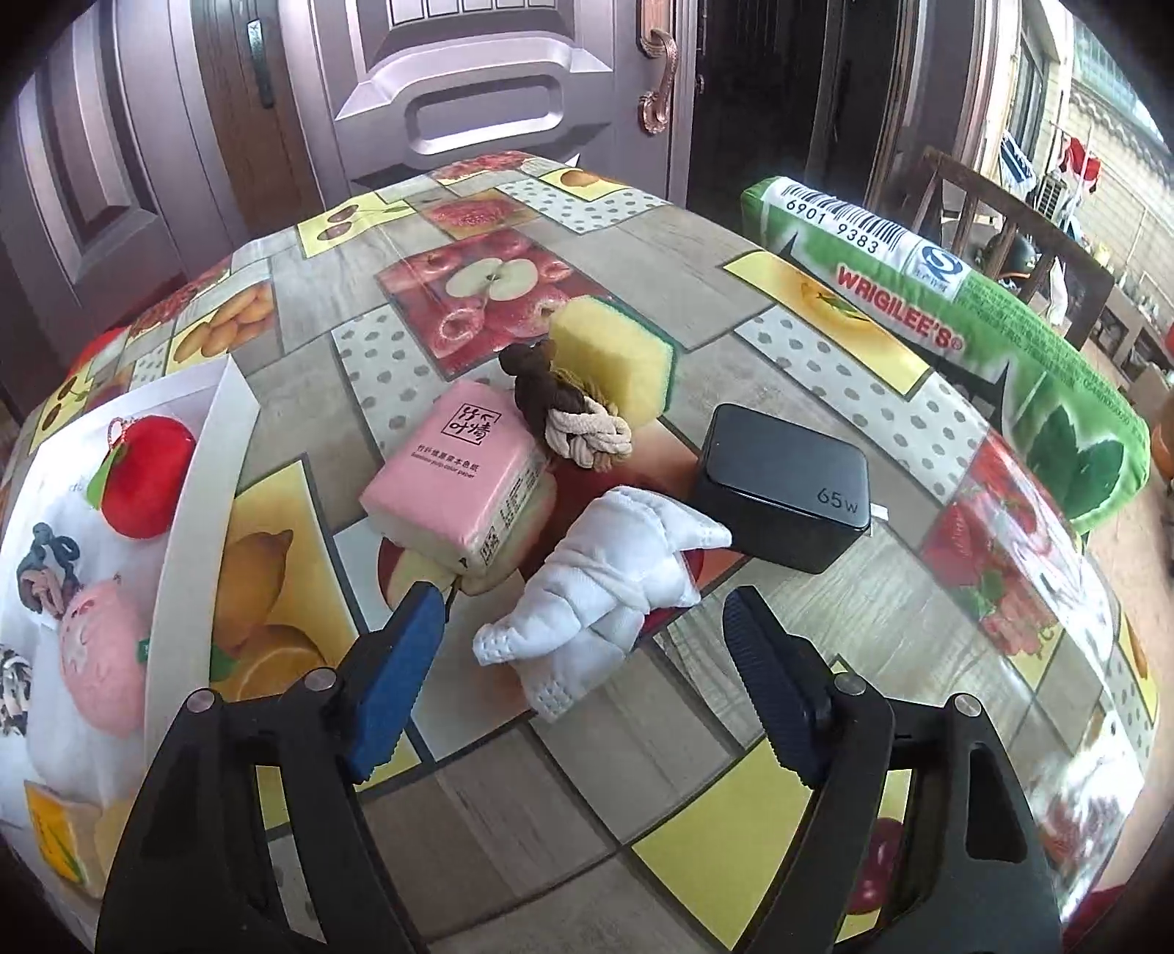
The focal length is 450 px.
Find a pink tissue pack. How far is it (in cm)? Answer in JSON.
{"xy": [459, 485], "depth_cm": 15.2}
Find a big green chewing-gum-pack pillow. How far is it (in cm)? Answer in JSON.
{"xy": [954, 316], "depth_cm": 35.7}
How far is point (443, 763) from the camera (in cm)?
12.2
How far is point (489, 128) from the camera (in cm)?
61.0
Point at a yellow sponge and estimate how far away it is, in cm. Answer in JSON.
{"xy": [613, 360], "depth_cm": 17.6}
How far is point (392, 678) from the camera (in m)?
0.077
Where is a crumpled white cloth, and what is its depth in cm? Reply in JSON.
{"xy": [602, 580], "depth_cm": 9.8}
